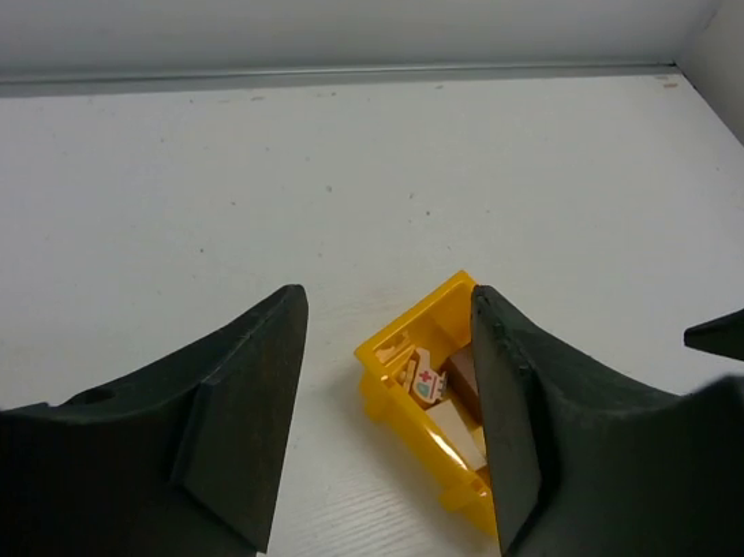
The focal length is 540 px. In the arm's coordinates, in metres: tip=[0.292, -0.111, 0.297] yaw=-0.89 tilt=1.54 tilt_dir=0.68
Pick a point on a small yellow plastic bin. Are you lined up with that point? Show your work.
Small yellow plastic bin: at (434, 325)
Spot straight below the gripper: (307, 507)
Offset right in the image ≈ 0.086 m
Offset up in the image ≈ 0.133 m
Image right, in the arm's axes = (cos(yaw), sin(yaw)) = (cos(-0.89), sin(-0.89)) = (0.629, -0.777)
Image up, in the arm's axes = (-sin(yaw), cos(yaw)) = (0.777, 0.629)
Move = offset right × image right + offset up × image up = 0.086 × (0.629, -0.777) + 0.133 × (0.777, 0.629) = (0.157, 0.017) m
New position = tip + move = (0.292, -0.111) + (0.157, 0.017) = (0.449, -0.094) m
Length of the move = √(0.157² + 0.017²) = 0.158 m
Lined up (within 0.02 m)? 0.158 ≥ 0.02, so no
